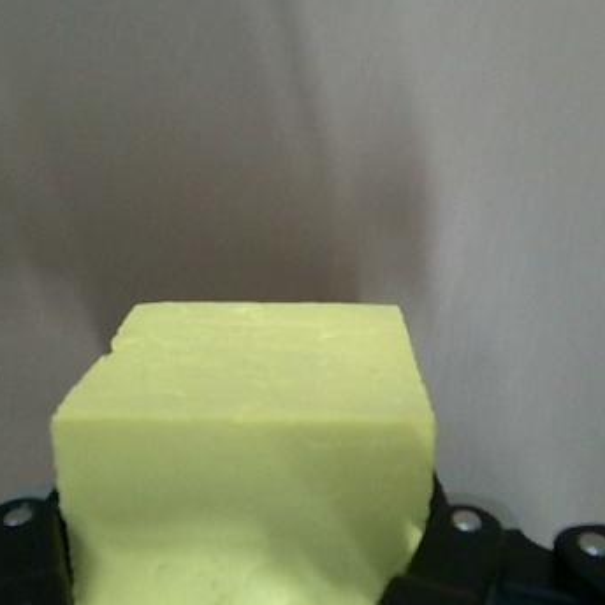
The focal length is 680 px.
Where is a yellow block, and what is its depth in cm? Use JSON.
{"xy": [247, 449], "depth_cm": 10.7}
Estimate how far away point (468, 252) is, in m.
0.19
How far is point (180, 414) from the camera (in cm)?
10.7
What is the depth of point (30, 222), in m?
0.19
